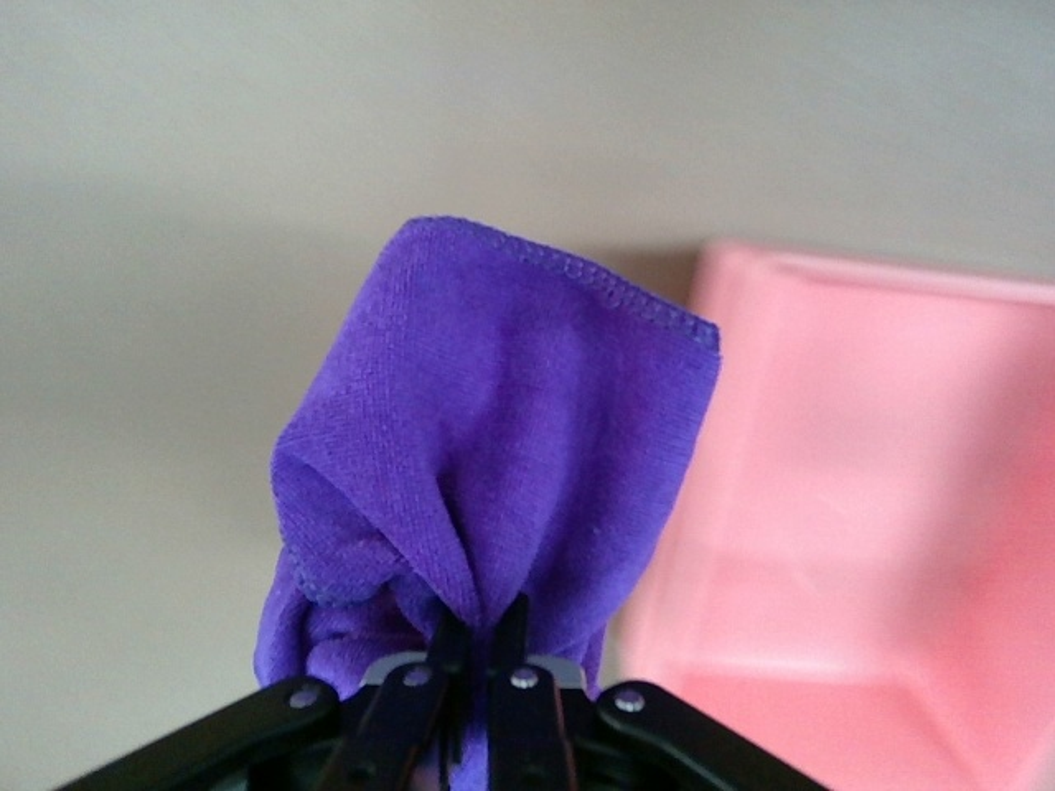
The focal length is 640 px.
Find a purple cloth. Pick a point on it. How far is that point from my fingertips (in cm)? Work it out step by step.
Where the fingertips would meet: at (489, 630), depth ≈ 16.4 cm
Purple cloth: at (485, 445), depth ≈ 15.8 cm
Ahead = object depth - fingertip depth = 15.8 - 16.4 = -0.6 cm
Right of the fingertips ≈ -0.1 cm
Down from the fingertips ≈ -4.8 cm
Total distance = √(ahead² + right² + down²) = √((-0.6)² + (-0.1)² + (-4.8)²) = 4.8 cm
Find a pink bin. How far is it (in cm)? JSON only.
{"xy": [844, 597], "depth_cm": 43.9}
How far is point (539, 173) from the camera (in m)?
0.326
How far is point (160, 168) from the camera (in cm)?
32.0
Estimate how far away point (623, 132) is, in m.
0.319
